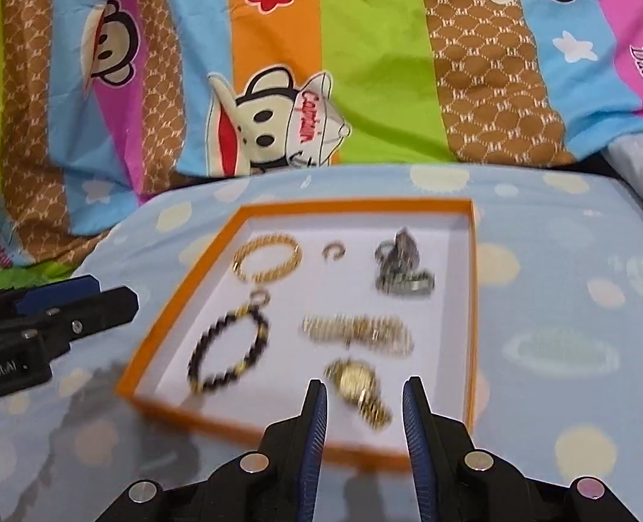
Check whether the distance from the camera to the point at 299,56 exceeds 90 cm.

No

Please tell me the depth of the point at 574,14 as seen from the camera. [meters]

Approx. 0.356 m

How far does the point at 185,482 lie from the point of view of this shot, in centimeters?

Approx. 17.7 cm

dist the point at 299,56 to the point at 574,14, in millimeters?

Approx. 406 mm

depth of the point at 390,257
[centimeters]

Approx. 26.8 cm

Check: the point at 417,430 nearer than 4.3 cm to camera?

No

